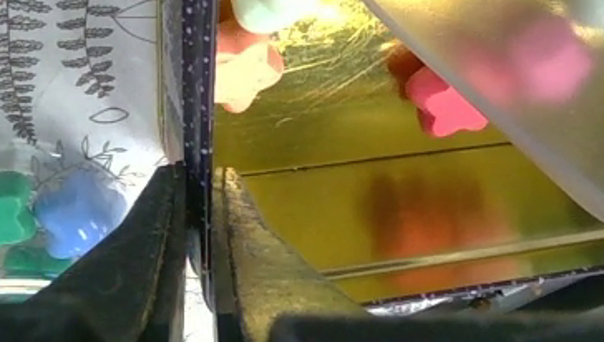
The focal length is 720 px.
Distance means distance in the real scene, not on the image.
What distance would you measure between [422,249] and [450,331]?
0.561 ft

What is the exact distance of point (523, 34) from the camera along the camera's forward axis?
0.16 m

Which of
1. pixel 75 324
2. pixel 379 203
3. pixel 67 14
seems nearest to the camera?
pixel 75 324

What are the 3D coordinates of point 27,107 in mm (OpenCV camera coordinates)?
(-67, -15, 167)

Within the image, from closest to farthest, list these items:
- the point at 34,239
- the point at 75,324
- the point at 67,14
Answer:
the point at 75,324 < the point at 67,14 < the point at 34,239

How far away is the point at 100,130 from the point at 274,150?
0.05m

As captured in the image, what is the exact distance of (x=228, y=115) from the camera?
184 millimetres

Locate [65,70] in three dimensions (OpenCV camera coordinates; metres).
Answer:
(-0.057, -0.024, 0.164)

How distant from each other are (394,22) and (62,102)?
82mm

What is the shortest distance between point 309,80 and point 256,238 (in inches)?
3.53

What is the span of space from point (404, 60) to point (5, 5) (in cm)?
10.1

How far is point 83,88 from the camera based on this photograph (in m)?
0.17

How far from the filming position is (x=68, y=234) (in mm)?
176

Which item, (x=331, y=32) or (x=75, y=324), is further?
(x=331, y=32)

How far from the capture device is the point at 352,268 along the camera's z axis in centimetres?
19.8

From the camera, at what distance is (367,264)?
19.9cm

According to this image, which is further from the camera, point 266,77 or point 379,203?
point 379,203

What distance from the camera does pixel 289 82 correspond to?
7.22 inches

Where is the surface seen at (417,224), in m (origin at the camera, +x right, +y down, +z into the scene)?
(0.031, 0.014, 0.205)

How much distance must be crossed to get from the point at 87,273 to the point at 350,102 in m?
0.12

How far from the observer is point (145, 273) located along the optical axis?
88 mm

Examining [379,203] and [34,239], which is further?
[379,203]

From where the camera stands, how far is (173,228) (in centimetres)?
10.6
